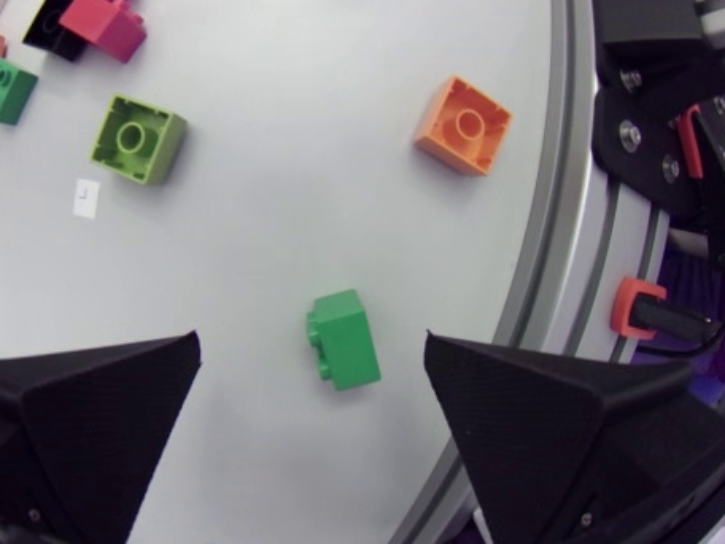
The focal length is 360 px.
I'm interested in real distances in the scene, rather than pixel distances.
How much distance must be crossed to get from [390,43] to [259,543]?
1.028 feet

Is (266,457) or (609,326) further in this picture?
(266,457)

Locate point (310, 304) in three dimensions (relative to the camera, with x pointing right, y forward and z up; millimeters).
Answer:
(-23, 163, -15)

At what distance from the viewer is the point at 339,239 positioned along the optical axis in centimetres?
15.8

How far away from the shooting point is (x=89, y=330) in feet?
0.49

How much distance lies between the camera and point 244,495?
7.19 inches

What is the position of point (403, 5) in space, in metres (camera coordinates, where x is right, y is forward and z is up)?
(0.025, 0.140, 0.127)

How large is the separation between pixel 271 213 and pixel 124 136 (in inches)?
2.89

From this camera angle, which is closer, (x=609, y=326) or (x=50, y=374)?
(x=50, y=374)

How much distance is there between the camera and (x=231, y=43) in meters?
0.13

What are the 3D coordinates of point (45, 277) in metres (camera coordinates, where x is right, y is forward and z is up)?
(-0.169, 0.139, -0.006)

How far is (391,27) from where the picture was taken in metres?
0.14

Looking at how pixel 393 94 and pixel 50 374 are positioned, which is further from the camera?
pixel 393 94

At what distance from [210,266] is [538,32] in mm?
214

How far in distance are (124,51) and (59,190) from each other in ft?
0.26

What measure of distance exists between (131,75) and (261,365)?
156mm

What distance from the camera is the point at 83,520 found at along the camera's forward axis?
0.04 metres

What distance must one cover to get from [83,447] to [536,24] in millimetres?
249

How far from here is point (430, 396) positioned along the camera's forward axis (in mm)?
183

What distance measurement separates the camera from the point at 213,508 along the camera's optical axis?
7.19 inches

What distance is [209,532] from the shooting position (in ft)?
0.62
